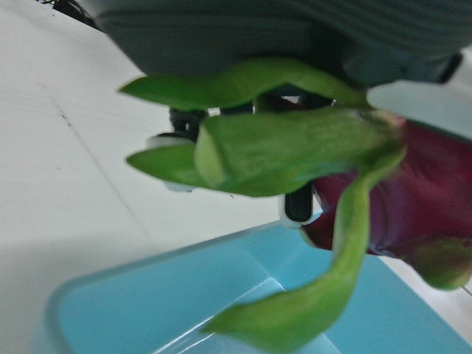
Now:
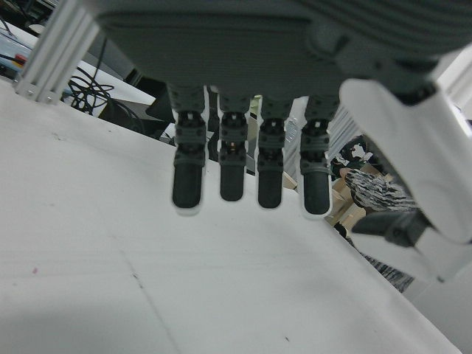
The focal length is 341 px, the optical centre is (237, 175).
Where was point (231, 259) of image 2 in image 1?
hidden
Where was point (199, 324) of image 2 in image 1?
hidden
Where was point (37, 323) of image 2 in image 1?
out of view
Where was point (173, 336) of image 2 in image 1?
[101, 164]
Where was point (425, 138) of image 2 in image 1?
moved
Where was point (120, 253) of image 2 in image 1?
[49, 98]
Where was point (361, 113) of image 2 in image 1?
moved
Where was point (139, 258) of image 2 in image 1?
[72, 107]
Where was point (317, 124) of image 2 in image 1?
moved
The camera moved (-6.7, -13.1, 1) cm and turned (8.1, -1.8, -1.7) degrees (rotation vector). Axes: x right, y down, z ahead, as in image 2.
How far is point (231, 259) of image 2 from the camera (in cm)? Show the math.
In image 1: hidden, so can't triangulate
Estimated depth ≈ 58.0 cm
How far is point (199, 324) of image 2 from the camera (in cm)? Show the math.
In image 1: hidden, so can't triangulate
Estimated depth ≈ 39.3 cm
